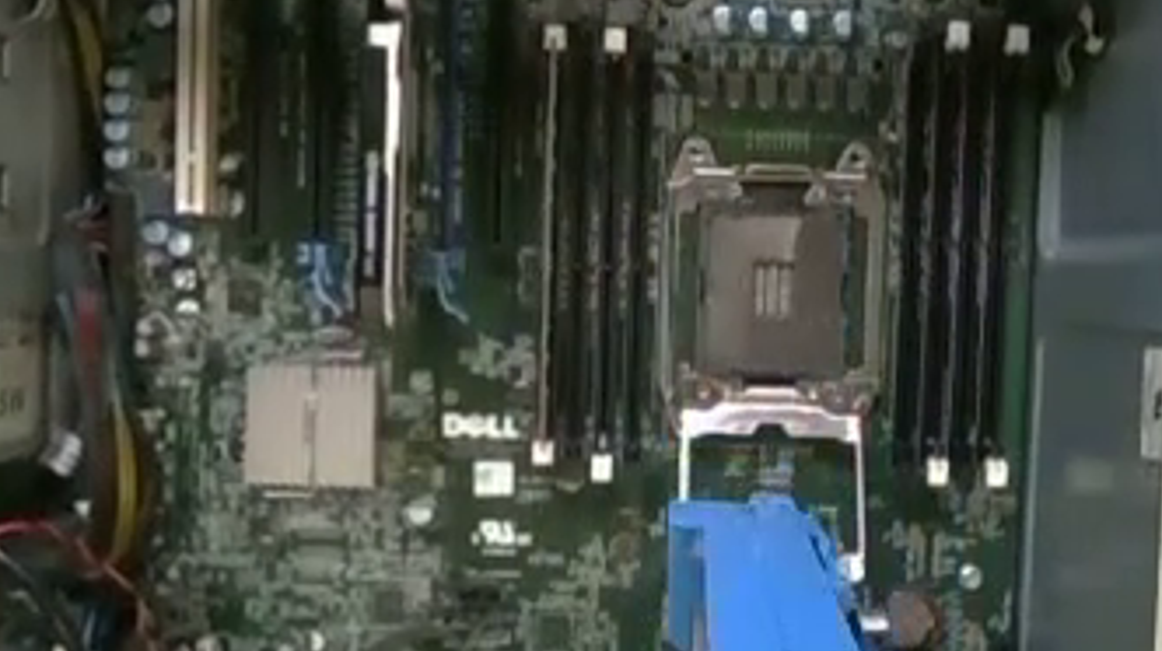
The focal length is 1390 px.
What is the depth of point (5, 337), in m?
0.429
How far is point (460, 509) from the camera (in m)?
0.492
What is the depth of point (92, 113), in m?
0.470
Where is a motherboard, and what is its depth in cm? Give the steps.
Position in the image: (572, 194)
Edges: (138, 243), (1027, 265)
Size in pixels = sqrt((1027 - 138)^2 + (265 - 243)^2) = 889 px
Physical size: about 31.0 cm
Depth = focal length * physical size / size in pixels = 1390 * 31.0 / 889 = 48.5 cm
